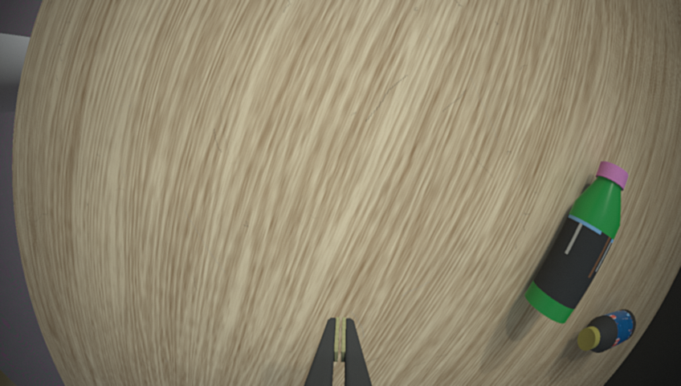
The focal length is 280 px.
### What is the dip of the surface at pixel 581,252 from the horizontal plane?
56°.

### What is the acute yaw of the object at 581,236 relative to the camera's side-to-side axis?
68°.

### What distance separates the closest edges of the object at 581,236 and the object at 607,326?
12.1 cm.

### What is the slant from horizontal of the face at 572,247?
77°.

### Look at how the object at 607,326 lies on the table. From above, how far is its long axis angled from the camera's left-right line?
10°.

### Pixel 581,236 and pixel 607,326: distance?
20.9 cm.

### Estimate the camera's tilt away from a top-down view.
17°.

